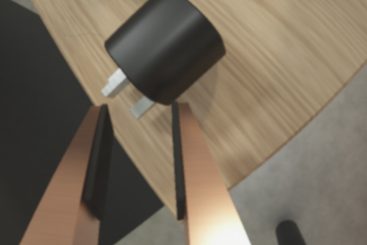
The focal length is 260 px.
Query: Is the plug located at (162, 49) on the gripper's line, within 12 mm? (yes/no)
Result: no
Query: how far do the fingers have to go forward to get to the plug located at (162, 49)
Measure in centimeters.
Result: 1.5
